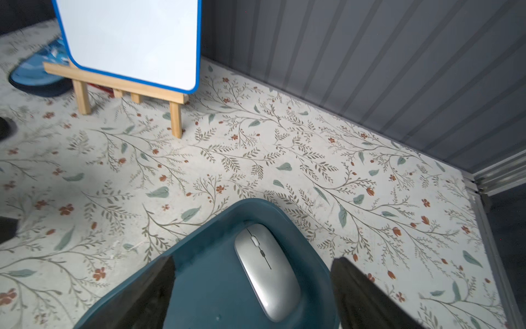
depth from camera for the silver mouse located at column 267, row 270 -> Seen from the camera, the silver mouse located at column 267, row 270 lies at a depth of 0.237 m.
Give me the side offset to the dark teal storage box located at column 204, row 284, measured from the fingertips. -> I need to move sideways to line up with the dark teal storage box located at column 204, row 284, and the move is 0.066 m left.
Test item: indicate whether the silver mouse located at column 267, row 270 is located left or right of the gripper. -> To center on the silver mouse located at column 267, row 270, the arm must translate right.
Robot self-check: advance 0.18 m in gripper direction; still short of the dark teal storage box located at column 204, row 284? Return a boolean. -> False
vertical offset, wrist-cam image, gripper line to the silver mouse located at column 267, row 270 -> In the gripper's frame, the silver mouse located at column 267, row 270 sits relative to its pointing line, up or down, at 0.136 m down.
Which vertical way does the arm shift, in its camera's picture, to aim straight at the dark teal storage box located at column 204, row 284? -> In the gripper's camera frame, the direction toward the dark teal storage box located at column 204, row 284 is down.
